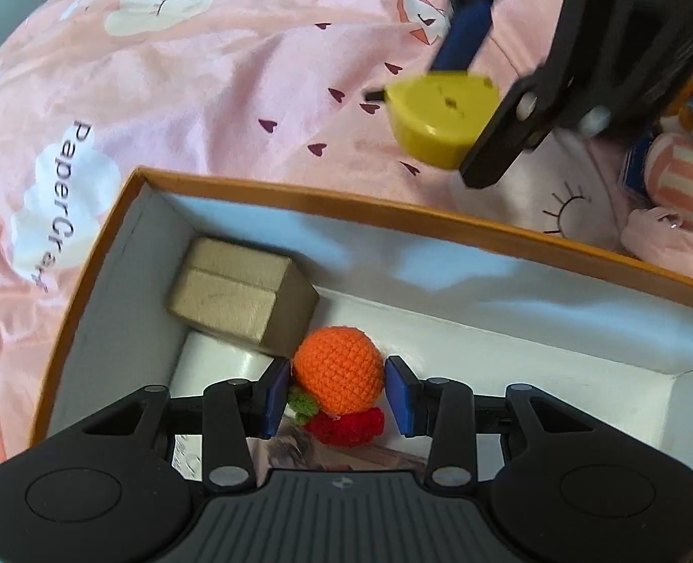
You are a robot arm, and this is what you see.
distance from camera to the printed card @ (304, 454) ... 17.8 centimeters
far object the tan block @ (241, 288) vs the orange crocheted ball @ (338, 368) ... the tan block
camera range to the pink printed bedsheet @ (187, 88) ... 25.2 centimeters
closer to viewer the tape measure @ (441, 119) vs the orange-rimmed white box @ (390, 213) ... the orange-rimmed white box
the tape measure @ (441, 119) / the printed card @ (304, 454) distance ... 17.4 centimeters
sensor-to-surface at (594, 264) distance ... 10.4 centimeters
